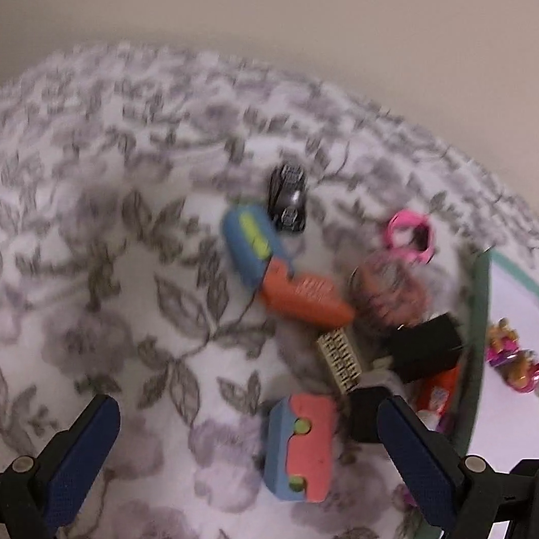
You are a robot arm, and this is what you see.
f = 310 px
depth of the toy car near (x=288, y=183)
0.251 meters
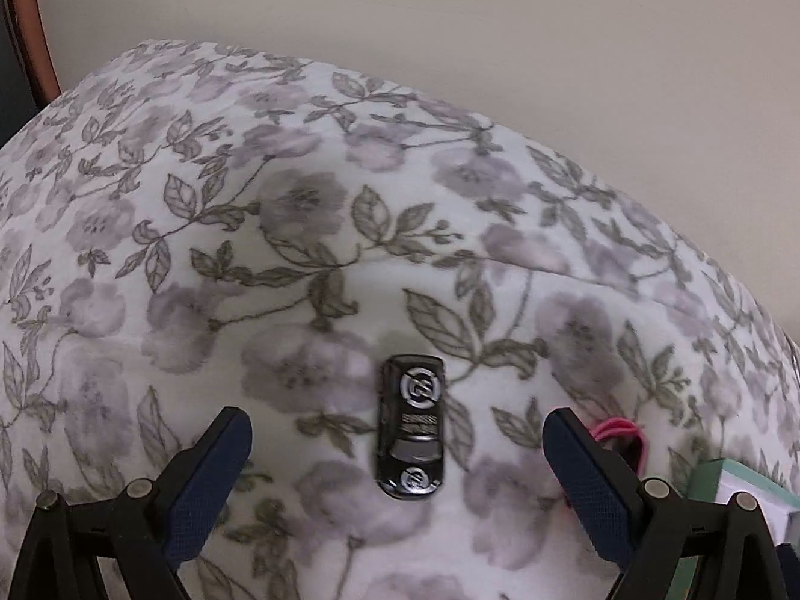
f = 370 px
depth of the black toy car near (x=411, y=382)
0.169 meters
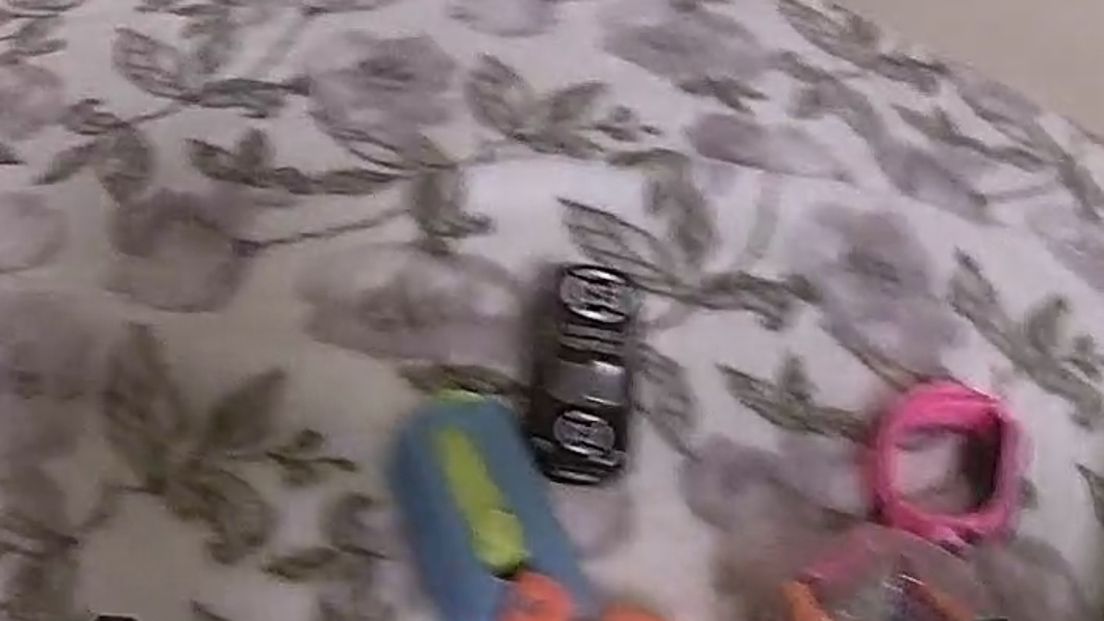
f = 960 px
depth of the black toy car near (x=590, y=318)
0.284 meters
